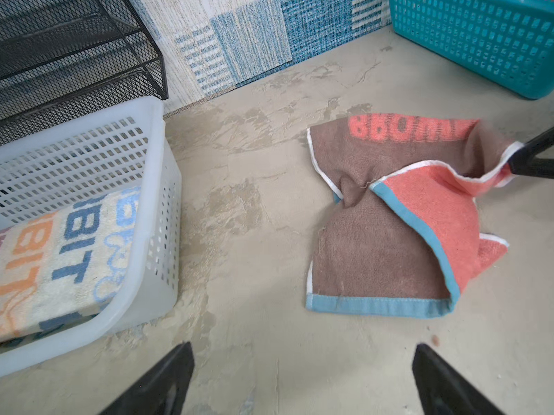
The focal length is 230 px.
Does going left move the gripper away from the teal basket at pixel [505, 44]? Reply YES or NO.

YES

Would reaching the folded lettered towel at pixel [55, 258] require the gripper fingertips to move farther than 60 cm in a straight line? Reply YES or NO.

NO

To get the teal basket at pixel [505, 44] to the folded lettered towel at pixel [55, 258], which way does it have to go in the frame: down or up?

down

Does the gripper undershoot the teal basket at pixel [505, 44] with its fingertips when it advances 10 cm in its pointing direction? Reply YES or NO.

YES

